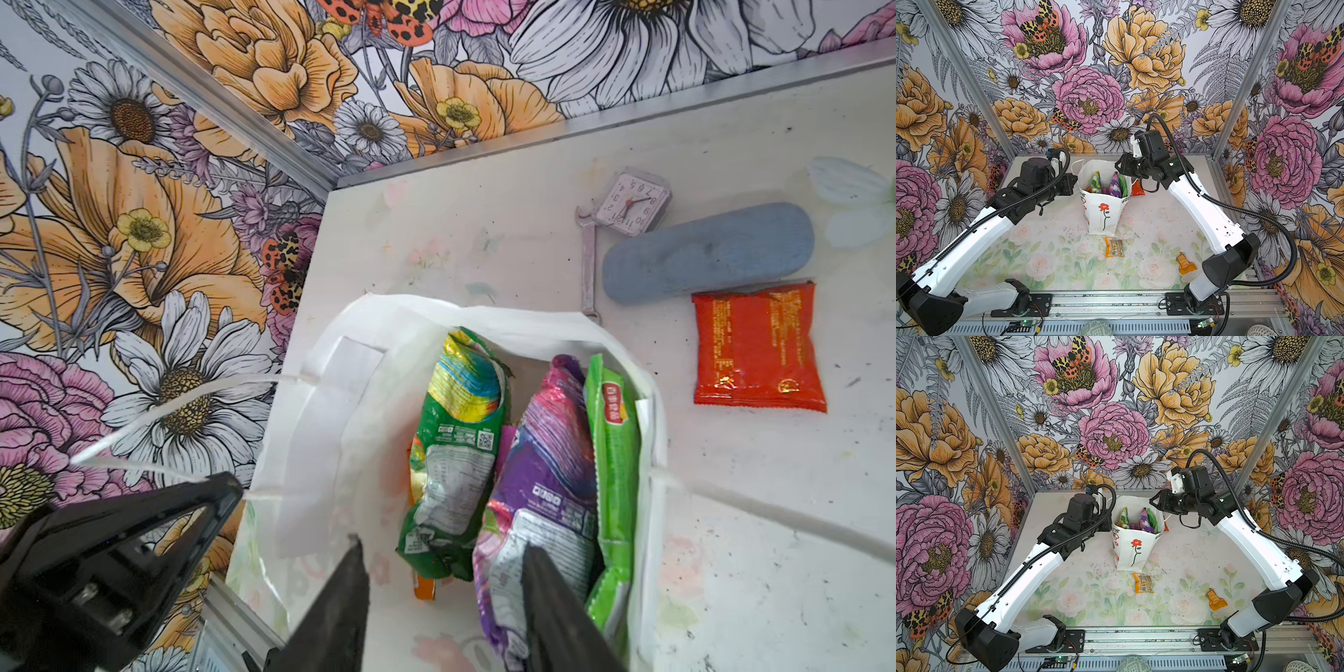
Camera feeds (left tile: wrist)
Question: How much space is there between your fingertips and the snacks @ 542,460? Round it.
Answer: 11 cm

Question: Side of the red packet @ 756,347 with respect to the end effector: left or right?
Answer: Right

